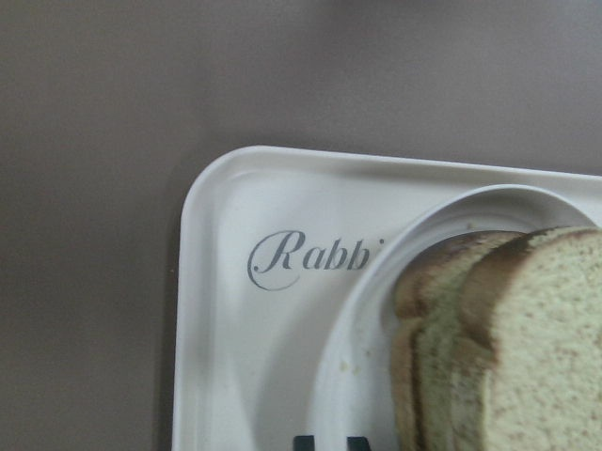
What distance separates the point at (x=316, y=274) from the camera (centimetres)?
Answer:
Close to 20.2cm.
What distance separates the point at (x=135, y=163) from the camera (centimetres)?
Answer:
Close to 18.4cm.
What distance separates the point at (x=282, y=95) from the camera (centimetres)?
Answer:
Close to 20.3cm.
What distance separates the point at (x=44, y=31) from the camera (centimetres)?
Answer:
Close to 17.6cm.
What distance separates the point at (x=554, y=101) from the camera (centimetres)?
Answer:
Close to 24.9cm.
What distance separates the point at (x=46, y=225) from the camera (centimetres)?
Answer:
Close to 17.3cm.
